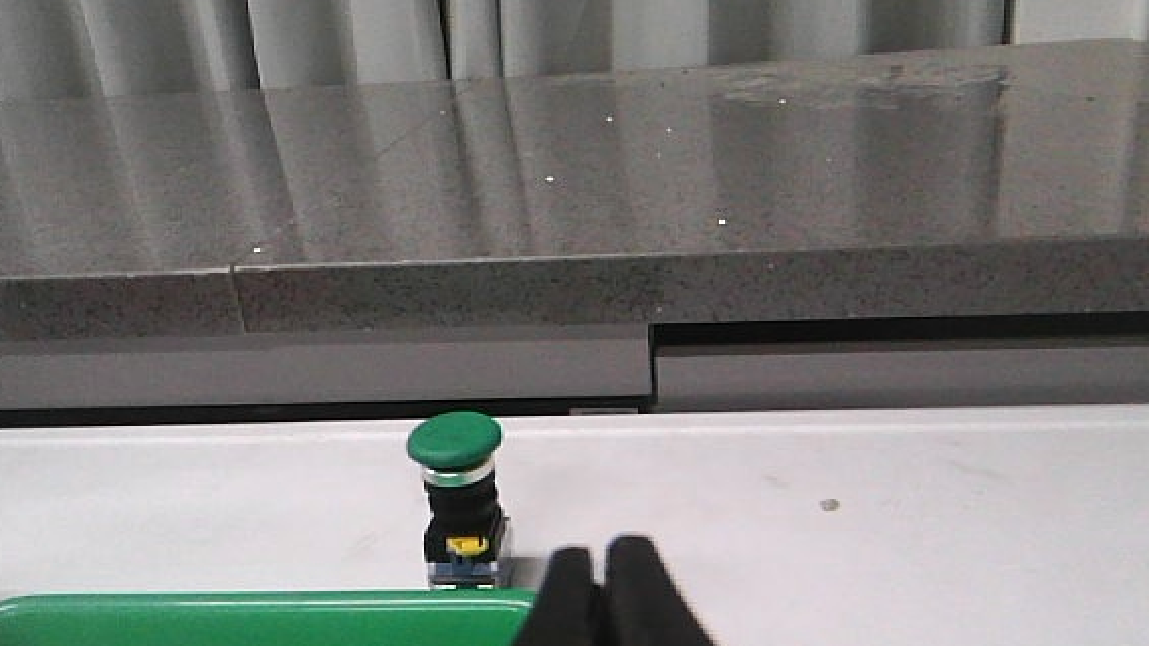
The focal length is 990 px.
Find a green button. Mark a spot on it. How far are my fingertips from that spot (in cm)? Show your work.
Where the fingertips would meet: at (618, 618), depth ≈ 11.7 cm
Green button: at (453, 441), depth ≈ 39.5 cm
Forward = object depth − fingertip depth = 39.5 − 11.7 = 27.8 cm
Right of the fingertips ≈ -5.9 cm
Down from the fingertips ≈ 0.6 cm
Total distance = √(forward² + right² + down²) = √(27.8² + (-5.9)² + 0.6²) = 28.4 cm
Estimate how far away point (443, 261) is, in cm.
53.0
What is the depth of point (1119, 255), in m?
0.491
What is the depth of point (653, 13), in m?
0.941
